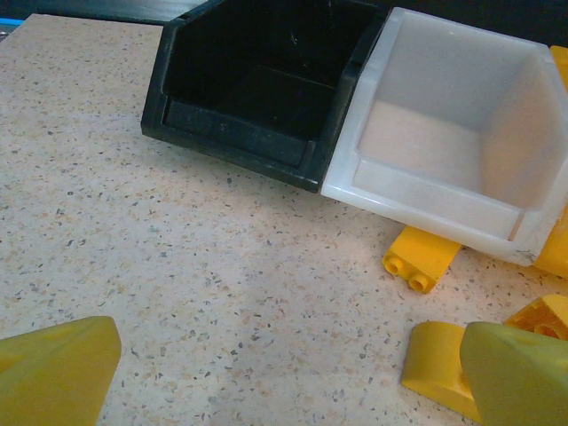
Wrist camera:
camera range to the spot at (x=91, y=117) (cm): 26.6
distance from camera to the spot at (x=137, y=36) (cm): 36.4
the spot at (x=91, y=117) to the spot at (x=264, y=106) dist (cm): 13.7
